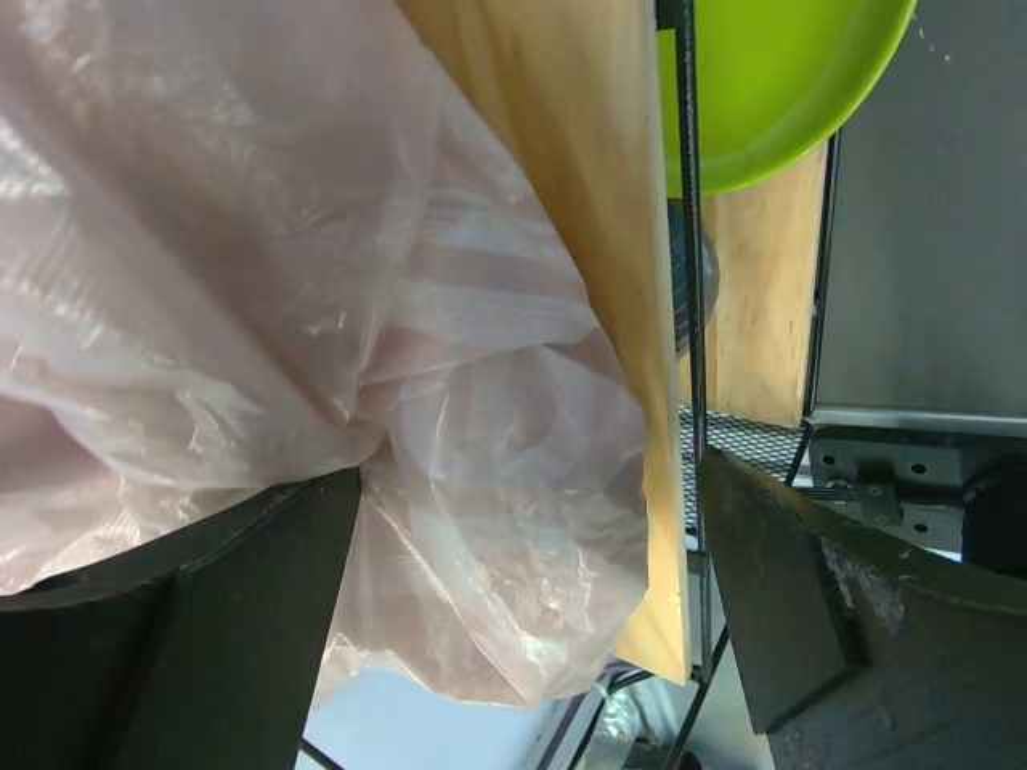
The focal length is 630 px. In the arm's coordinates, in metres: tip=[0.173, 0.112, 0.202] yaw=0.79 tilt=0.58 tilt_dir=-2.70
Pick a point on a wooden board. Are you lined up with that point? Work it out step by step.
Wooden board: pixel (562, 193)
Where the gripper would land: (525, 466)
Error right in the image ≈ -0.003 m
Error up in the image ≈ 0.059 m
Image right, in the arm's axes = (cos(yaw), sin(yaw)) = (cos(0.79), sin(0.79)) = (0.704, 0.710)
Image up, in the arm's axes = (-sin(yaw), cos(yaw)) = (-0.710, 0.704)
Move = error right · image right + error up · image up = -0.003 · (0.704, 0.710) + 0.059 · (-0.710, 0.704) = (-0.044, 0.039) m
Goal = tip + move = (0.173, 0.112) + (-0.044, 0.039) = (0.129, 0.151) m
Distance to move = √((-0.044)² + 0.039²) = 0.059 m
Lined up (within 0.02 m)? 0.059 ≥ 0.02, so no
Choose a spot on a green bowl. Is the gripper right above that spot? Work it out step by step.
Green bowl: pixel (771, 82)
Where the gripper would land: (525, 466)
Error right in the image ≈ 0.002 m
Error up in the image ≈ 0.052 m
Image right, in the arm's axes = (cos(yaw), sin(yaw)) = (cos(0.79), sin(0.79)) = (0.704, 0.710)
Image up, in the arm's axes = (-sin(yaw), cos(yaw)) = (-0.710, 0.704)
Move = error right · image right + error up · image up = 0.002 · (0.704, 0.710) + 0.052 · (-0.710, 0.704) = (-0.036, 0.038) m
Goal = tip + move = (0.173, 0.112) + (-0.036, 0.038) = (0.137, 0.150) m
Distance to move = √((-0.036)² + 0.038²) = 0.052 m
Lined up (within 0.02 m)? 0.052 ≥ 0.02, so no
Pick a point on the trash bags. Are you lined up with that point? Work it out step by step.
Trash bags: pixel (243, 241)
Where the gripper would land: (525, 466)
Error right in the image ≈ -0.034 m
Error up in the image ≈ 0.063 m
Image right, in the arm's axes = (cos(yaw), sin(yaw)) = (cos(0.79), sin(0.79)) = (0.704, 0.710)
Image up, in the arm's axes = (-sin(yaw), cos(yaw)) = (-0.710, 0.704)
Move = error right · image right + error up · image up = -0.034 · (0.704, 0.710) + 0.063 · (-0.710, 0.704) = (-0.069, 0.020) m
Goal = tip + move = (0.173, 0.112) + (-0.069, 0.020) = (0.104, 0.132) m
Distance to move = √((-0.069)² + 0.020²) = 0.072 m
Lined up (within 0.02 m)? 0.072 ≥ 0.02, so no
